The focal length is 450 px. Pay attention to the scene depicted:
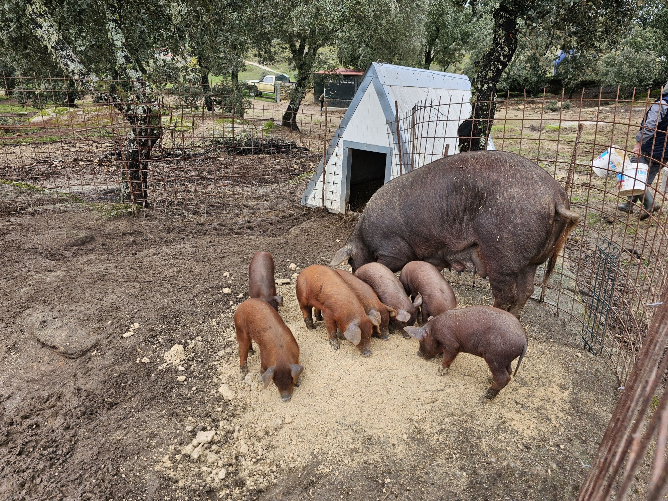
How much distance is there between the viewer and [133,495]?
106 inches

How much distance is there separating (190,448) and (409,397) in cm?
159

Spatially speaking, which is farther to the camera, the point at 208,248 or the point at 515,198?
the point at 208,248

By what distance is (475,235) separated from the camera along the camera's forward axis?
3984 mm

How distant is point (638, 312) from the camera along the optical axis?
326 centimetres

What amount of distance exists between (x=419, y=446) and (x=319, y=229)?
14.5 ft

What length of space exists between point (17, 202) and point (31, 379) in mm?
5353

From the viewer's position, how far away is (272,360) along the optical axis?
3295 mm

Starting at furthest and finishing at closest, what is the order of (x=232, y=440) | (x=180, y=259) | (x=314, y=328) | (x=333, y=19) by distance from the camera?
1. (x=333, y=19)
2. (x=180, y=259)
3. (x=314, y=328)
4. (x=232, y=440)

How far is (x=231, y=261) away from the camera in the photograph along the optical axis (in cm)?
577

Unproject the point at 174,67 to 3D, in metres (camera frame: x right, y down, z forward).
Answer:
(-3.73, -4.26, 10.41)

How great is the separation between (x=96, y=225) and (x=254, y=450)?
17.0ft

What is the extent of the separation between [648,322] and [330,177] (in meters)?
5.19

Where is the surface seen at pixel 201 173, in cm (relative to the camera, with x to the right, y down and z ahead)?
(-301, -175, 1017)

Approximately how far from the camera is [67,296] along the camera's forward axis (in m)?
4.71

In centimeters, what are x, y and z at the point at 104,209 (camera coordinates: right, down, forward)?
(-384, -69, 748)

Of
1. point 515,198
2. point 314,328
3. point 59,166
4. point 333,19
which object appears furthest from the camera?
point 333,19

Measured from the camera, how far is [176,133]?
49.8 feet

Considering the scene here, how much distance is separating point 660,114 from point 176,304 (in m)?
6.65

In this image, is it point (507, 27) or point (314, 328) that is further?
point (507, 27)

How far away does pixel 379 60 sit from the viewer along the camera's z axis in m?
15.0

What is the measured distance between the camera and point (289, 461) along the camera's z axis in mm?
2902

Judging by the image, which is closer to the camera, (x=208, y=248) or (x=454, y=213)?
(x=454, y=213)
